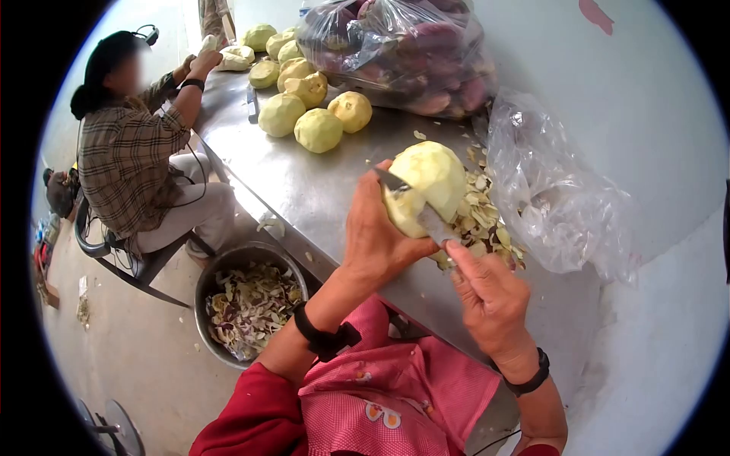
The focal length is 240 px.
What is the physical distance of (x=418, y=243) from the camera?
9.86 inches

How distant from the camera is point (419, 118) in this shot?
1.798 ft

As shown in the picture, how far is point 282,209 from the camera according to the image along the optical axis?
0.34 m

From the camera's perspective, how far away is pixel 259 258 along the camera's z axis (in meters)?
1.08

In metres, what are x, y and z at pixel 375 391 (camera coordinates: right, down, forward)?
(-0.020, 0.295, 0.360)

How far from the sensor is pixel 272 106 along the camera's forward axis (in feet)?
1.15

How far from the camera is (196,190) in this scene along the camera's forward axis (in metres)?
0.56

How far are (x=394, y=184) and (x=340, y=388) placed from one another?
358 mm

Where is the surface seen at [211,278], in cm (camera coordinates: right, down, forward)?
(-84.6, 22.3, 88.5)

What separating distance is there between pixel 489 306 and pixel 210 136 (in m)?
0.61

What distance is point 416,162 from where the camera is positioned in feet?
0.77

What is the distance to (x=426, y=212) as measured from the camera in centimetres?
21.9

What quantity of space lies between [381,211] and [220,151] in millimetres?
397

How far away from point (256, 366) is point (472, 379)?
1.378ft

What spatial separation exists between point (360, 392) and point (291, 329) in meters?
0.20

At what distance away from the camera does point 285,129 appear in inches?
14.72

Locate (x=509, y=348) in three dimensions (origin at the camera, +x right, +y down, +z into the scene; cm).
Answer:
(12.5, 11.8, 19.3)

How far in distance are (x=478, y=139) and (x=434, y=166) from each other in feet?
1.21
